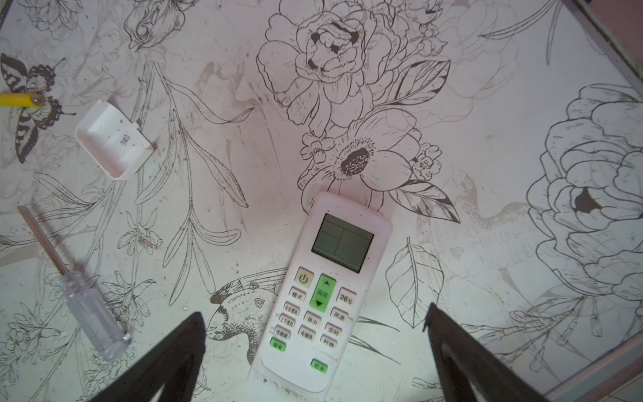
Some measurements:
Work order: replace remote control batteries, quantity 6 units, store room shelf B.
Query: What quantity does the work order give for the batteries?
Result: 6 units
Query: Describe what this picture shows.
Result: A remote control, a screwdriver with a clear handle and a small white plastic piece lie on a surface printed with flowers, with dark gripper fingers at the bottom edge.
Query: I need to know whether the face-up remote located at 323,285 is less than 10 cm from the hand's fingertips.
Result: yes
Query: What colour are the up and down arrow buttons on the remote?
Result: The arrow buttons are green.
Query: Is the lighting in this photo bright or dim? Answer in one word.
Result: Dim
